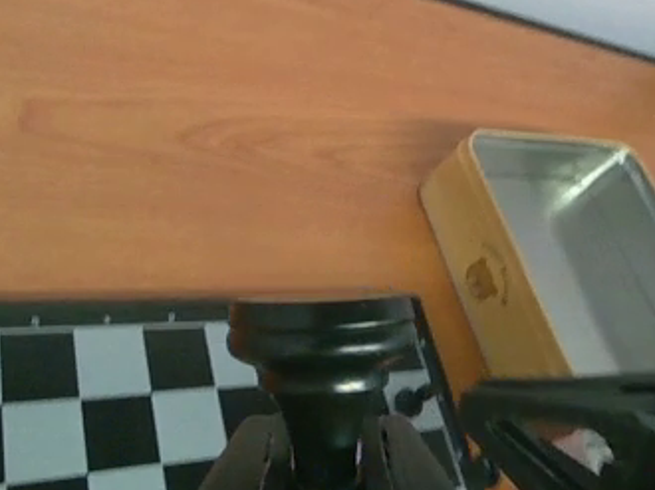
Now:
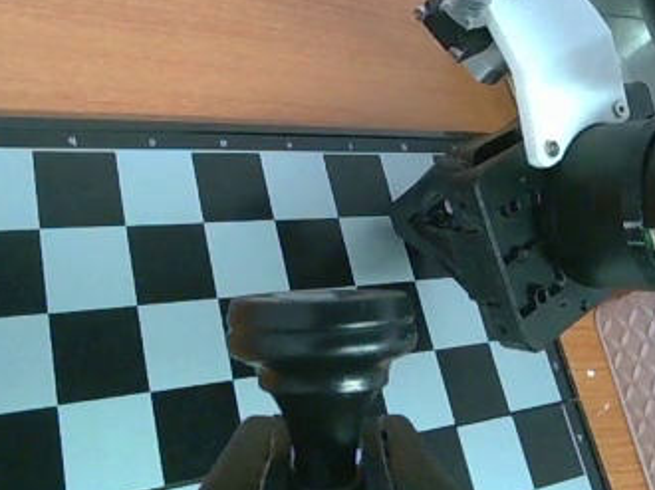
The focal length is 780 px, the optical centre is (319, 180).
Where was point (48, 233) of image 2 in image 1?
[9, 408]
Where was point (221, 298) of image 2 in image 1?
[164, 464]
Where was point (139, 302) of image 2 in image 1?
[90, 470]
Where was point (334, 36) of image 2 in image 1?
[277, 210]
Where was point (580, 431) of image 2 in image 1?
out of view
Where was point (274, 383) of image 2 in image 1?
on the gripper
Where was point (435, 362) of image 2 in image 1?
out of view
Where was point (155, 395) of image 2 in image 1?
out of view
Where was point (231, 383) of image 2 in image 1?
out of view
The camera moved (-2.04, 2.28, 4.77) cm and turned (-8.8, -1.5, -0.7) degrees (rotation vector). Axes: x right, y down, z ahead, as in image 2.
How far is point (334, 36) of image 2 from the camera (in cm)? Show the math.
In image 1: (277, 210)
Lens distortion: small
With the camera's turn undone = (277, 210) rotated by (8.8, 1.5, 0.7) degrees = (298, 89)
Disparity in y = 89 - 36 = 53 px
Pixels from centre = 89 - 180 = -91 px
Depth = (focal length * move down - pixels from centre * move ahead) / disparity = (780 * 2.28 - (-91) * 4.77) / 53 = (1778.4 - (-434.07)) / 53 = 2212.47 / 53 = 41.7 cm
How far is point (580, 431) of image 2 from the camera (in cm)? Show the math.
In image 1: out of view, so can't triangulate
Estimated depth ≈ 35.3 cm
